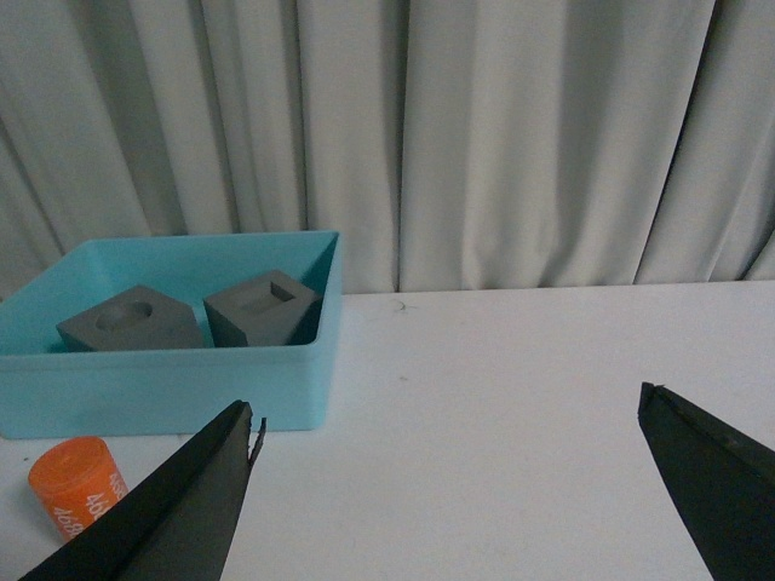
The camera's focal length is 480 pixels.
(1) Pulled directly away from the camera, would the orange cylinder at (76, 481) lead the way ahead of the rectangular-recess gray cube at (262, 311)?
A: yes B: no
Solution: B
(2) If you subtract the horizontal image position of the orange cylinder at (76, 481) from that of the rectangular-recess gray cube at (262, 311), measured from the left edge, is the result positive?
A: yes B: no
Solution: A
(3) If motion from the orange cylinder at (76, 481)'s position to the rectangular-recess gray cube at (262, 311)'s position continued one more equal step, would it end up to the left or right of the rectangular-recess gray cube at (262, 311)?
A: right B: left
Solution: A
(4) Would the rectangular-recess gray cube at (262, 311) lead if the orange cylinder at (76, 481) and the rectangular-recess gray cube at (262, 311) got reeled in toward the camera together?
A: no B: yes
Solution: A
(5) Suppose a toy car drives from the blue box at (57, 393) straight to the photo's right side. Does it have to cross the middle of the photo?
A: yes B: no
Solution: A
